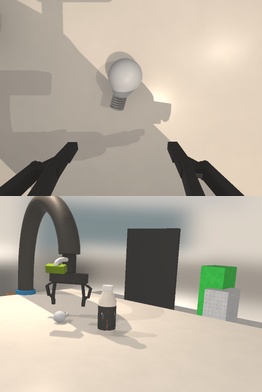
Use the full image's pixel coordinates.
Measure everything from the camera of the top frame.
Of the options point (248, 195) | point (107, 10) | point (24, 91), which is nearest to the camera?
point (107, 10)

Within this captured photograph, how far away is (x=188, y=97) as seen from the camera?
162 millimetres

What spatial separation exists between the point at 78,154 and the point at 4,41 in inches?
6.63

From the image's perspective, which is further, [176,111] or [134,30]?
[176,111]

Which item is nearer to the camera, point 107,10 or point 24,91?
point 107,10

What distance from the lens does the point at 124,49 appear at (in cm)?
14.8

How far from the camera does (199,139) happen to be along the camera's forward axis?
0.580 ft

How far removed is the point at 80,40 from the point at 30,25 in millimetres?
57

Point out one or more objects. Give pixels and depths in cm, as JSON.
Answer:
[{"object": "bulb", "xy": [123, 81], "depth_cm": 12.1}]

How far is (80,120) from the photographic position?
0.560 ft

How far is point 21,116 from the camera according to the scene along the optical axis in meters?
0.17

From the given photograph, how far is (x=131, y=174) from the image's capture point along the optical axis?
7.55 inches

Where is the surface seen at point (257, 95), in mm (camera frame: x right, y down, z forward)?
(162, -3, 161)

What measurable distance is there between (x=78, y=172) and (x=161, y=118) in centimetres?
15.1

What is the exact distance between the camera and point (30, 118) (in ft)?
0.56

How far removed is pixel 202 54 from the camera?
0.15 metres

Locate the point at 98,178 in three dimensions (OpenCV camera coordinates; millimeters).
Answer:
(-49, 125, 194)

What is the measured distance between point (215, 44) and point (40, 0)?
201 mm
